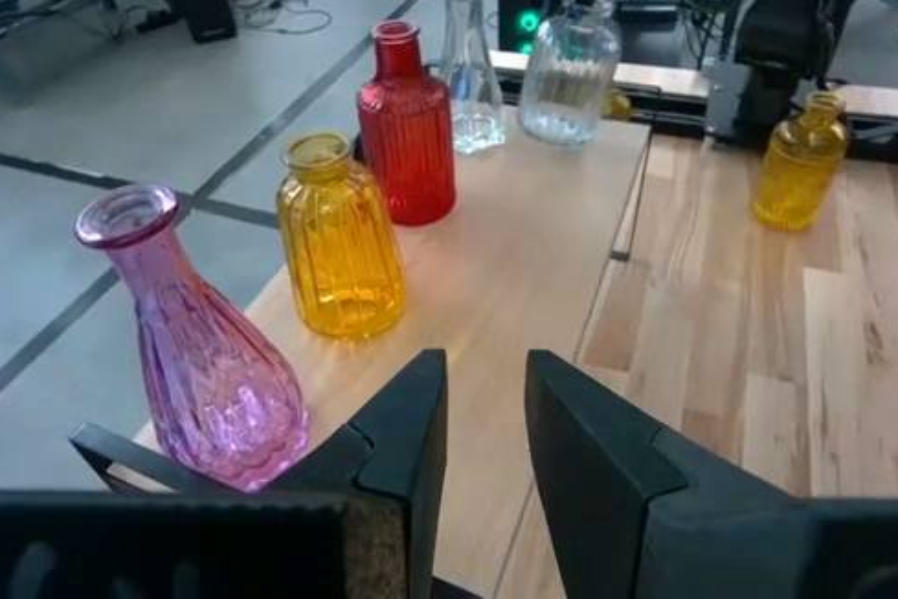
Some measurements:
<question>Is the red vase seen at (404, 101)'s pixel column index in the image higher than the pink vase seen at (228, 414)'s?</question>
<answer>Yes.</answer>
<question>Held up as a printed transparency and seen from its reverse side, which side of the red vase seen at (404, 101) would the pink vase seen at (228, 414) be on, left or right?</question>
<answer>Right.</answer>
